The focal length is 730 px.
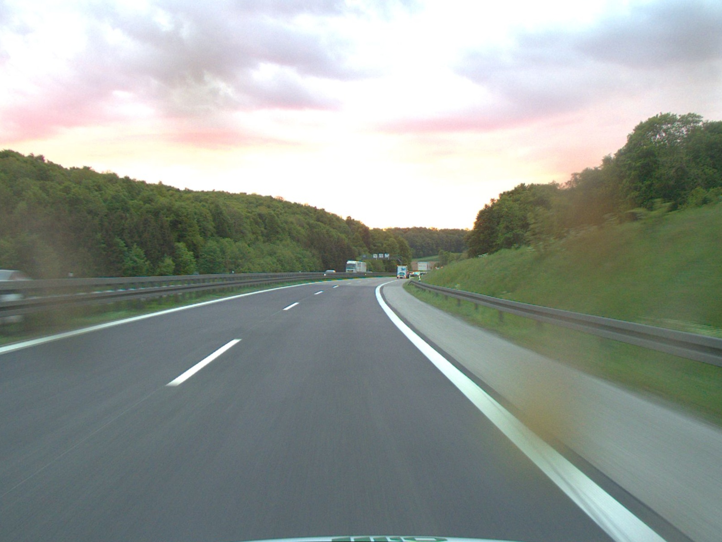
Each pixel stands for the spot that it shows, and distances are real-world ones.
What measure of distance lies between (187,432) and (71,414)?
62.6 inches

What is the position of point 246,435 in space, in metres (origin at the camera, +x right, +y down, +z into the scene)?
(-1.06, 1.44, 6.71)

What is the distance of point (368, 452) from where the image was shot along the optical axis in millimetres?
6194

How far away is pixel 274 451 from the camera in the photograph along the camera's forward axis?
20.1 ft

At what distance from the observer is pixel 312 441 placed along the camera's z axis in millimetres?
6551

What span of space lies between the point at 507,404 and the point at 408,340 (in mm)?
7646

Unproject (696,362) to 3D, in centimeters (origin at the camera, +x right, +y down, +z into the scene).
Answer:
(432, 113, 944)

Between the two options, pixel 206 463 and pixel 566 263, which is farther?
pixel 566 263

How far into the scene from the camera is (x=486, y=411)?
807cm

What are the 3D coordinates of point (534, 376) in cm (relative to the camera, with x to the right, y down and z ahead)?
(257, 147, 1080)

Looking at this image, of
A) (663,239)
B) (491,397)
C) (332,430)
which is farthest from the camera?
(663,239)

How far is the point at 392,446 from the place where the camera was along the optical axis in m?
6.38

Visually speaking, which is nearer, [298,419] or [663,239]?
[298,419]

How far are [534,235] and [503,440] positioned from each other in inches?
1171

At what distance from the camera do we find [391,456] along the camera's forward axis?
20.2 ft

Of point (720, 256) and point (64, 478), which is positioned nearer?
point (64, 478)

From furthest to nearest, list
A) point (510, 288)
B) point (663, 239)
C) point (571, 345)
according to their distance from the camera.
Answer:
point (510, 288) > point (663, 239) > point (571, 345)

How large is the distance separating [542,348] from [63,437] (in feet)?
32.3

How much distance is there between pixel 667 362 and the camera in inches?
392

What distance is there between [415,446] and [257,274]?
156 feet

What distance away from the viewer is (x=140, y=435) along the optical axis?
6.63 m

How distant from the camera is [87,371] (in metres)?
10.7

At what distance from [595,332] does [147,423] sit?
7.99 meters
